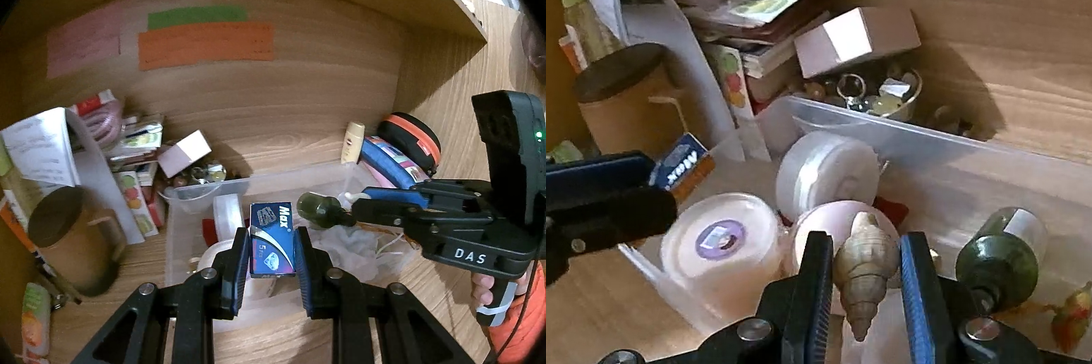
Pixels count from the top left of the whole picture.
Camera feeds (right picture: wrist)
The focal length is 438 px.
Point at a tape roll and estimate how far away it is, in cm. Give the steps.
Position in the image: (827, 169)
Edge pixels: (774, 184), (878, 159)
Apparent size = √((878 - 774)² + (184 - 159)²) = 107 px
True size ≈ 6.6 cm
Distance = focal length × true size / apparent size = 438 × 6.6 / 107 = 27.0 cm
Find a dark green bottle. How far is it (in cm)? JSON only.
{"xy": [999, 253], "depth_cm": 18.7}
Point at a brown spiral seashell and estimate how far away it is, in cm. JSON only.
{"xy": [863, 271], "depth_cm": 11.7}
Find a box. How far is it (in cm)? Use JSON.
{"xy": [682, 169], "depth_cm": 15.2}
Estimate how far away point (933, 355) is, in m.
0.07
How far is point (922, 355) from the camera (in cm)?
7.6
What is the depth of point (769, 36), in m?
0.32
